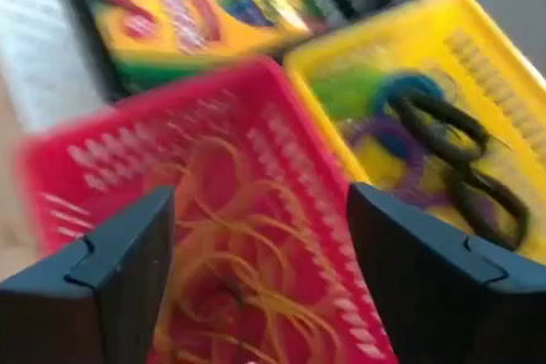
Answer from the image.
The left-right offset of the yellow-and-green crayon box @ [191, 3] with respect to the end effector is 0.031 meters left.
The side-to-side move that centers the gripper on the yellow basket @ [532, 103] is 0.138 meters right.
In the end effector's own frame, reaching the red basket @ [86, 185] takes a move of 0.076 meters left, 0.027 meters down and 0.065 meters forward.
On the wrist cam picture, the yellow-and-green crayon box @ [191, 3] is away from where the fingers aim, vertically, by 0.048 meters up.
